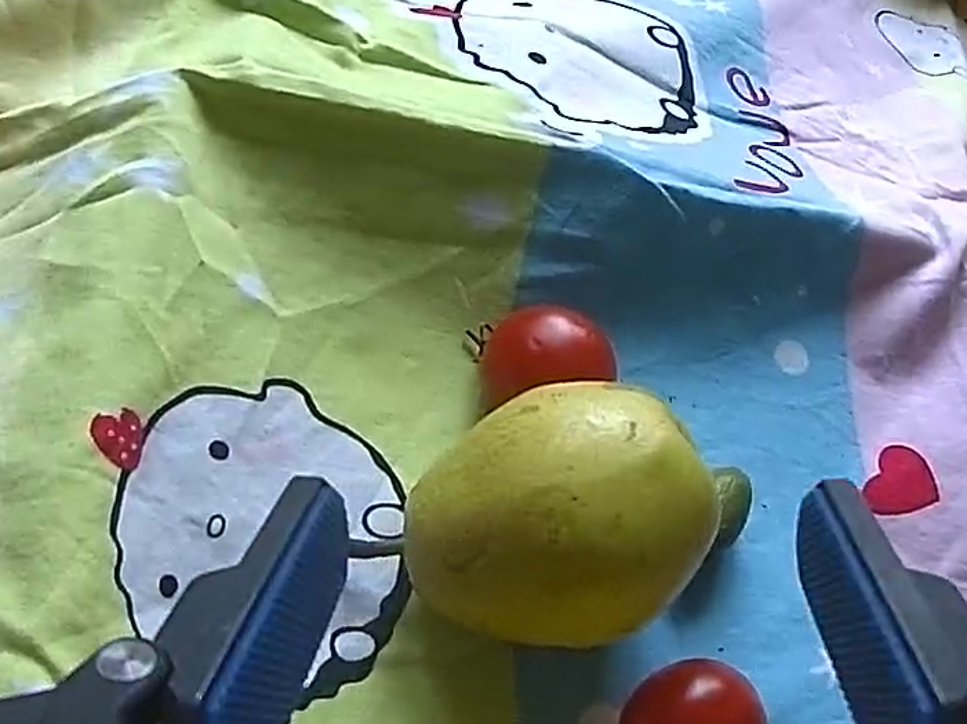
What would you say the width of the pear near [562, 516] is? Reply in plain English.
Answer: Measured across, the pear near [562, 516] comes to 5.7cm.
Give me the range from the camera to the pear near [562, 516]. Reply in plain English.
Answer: The distance from the camera to the pear near [562, 516] comes out to 14.4cm.
